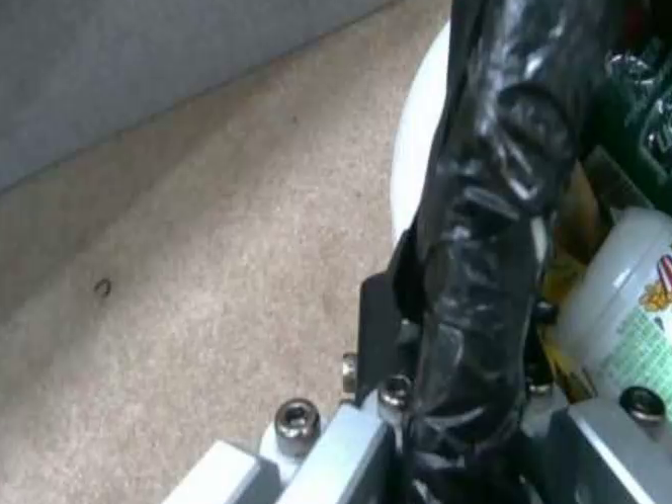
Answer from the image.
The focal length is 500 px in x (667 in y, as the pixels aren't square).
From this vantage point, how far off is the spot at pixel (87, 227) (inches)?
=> 19.8
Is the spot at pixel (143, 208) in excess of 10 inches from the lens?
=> Yes.
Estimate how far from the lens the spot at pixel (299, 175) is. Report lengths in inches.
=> 19.0
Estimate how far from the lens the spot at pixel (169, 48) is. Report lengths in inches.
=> 18.4
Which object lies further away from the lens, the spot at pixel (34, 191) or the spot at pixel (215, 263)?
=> spot at pixel (34, 191)
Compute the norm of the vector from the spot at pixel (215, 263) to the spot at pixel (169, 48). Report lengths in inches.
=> 6.1
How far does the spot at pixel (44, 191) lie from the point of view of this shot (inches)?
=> 20.8
